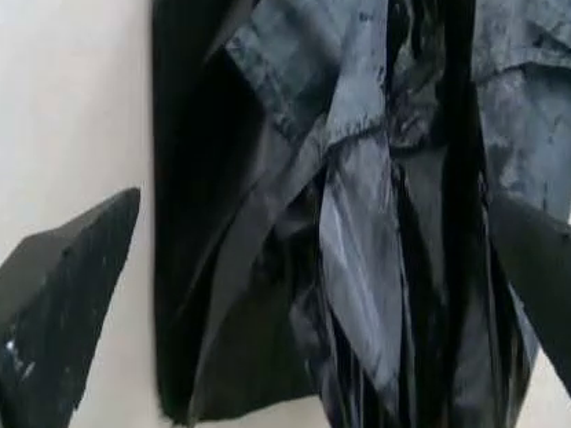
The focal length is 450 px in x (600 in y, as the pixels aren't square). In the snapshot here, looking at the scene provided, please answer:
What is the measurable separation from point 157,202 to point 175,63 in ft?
0.250

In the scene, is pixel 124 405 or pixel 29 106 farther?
pixel 124 405

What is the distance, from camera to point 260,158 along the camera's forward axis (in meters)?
0.302

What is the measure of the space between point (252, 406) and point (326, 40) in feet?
0.748

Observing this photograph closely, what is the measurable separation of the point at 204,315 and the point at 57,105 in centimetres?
14.7

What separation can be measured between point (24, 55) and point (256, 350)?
0.726 feet

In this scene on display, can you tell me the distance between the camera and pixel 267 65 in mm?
277

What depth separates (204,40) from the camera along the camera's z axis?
27.3 cm

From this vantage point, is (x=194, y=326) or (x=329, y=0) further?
(x=194, y=326)

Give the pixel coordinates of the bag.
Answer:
(369,149)

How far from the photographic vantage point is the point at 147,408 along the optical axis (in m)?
0.382

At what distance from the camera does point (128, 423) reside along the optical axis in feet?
1.240

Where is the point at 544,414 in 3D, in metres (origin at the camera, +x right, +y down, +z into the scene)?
(0.404, 0.235, 0.701)

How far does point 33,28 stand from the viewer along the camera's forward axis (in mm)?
265

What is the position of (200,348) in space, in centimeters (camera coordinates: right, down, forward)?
(-6.3, 7.5, 33.2)

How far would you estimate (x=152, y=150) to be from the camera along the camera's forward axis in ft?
1.045

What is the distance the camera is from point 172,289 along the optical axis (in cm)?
31.9
